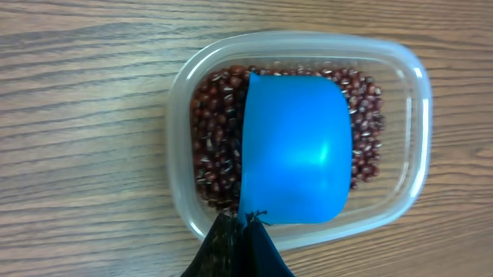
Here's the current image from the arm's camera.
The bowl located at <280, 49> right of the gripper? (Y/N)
Y
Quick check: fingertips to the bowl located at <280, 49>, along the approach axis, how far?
approx. 13.3 centimetres
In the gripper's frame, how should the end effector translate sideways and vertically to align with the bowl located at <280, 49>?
right 2.7 centimetres / up 5.3 centimetres
